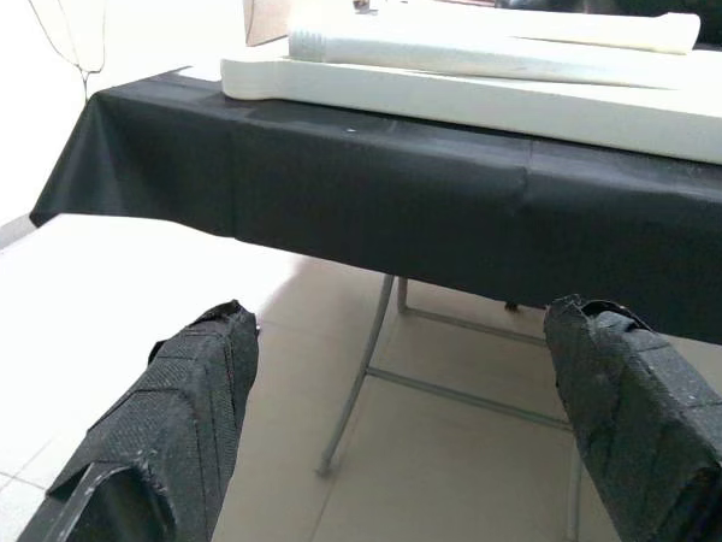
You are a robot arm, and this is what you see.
far object the spot at pixel (86, 442) vs the spot at pixel (264, 194) = The spot at pixel (264, 194).
distance the spot at pixel (521, 265) to the spot at pixel (611, 46) = 446 millimetres.
more distant: the spot at pixel (611, 46) or the spot at pixel (384, 171) = The spot at pixel (611, 46).
the spot at pixel (521, 265) observed depth = 344 millimetres.
distant one of the spot at pixel (675, 140), the spot at pixel (378, 487) = The spot at pixel (378, 487).
3D distance between the spot at pixel (86, 442) and the spot at pixel (264, 194) = 340 millimetres.
